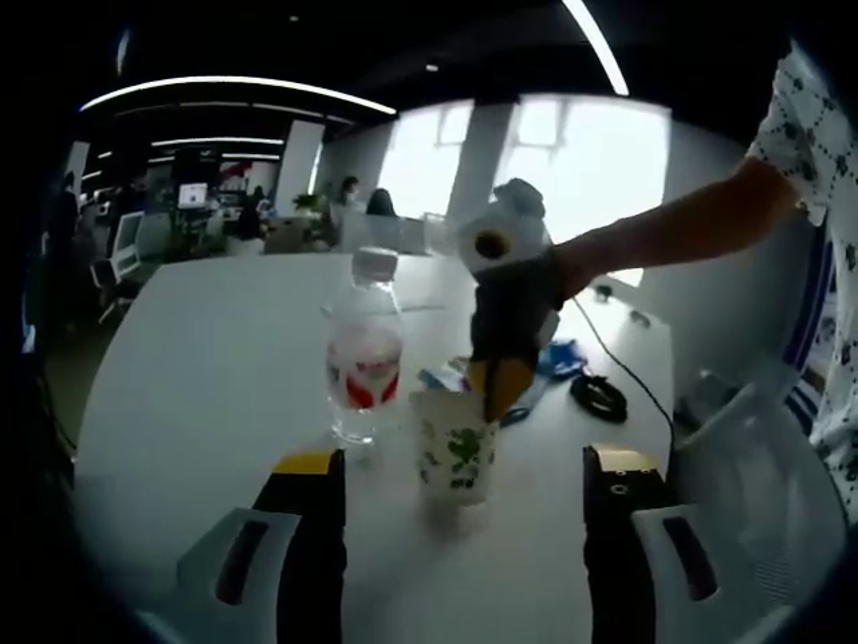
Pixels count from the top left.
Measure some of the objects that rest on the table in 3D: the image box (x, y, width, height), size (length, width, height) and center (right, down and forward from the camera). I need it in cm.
- white paper cup: [410, 390, 87, 116], [6.9, 4.5, 9.3], [1.0, 10.4, 19.1] cm

